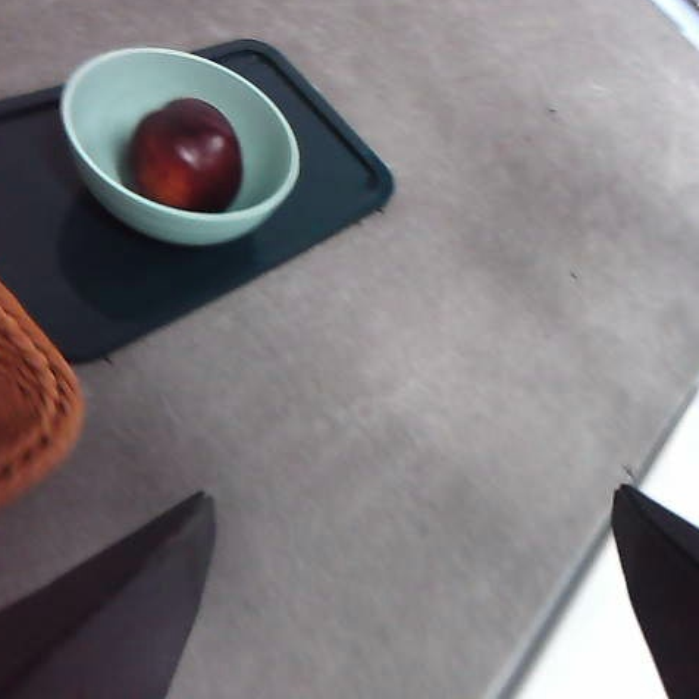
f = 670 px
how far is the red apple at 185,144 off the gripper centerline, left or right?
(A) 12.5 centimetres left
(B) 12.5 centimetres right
A
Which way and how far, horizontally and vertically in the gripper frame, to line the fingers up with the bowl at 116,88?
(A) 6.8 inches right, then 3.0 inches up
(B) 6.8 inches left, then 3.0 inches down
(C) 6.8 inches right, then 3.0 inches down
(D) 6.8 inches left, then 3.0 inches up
D
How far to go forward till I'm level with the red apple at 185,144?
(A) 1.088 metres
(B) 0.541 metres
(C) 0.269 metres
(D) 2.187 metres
C
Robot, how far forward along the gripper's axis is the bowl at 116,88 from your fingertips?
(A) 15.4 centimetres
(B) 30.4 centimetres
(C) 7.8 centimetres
B
